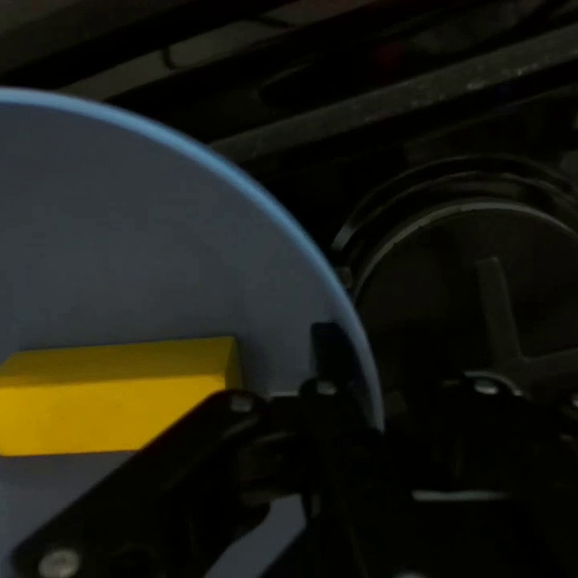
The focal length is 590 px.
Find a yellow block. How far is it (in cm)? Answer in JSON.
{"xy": [79, 400], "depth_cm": 18.5}
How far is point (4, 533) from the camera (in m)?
0.201
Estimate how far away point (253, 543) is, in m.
0.186
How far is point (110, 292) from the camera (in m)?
0.199
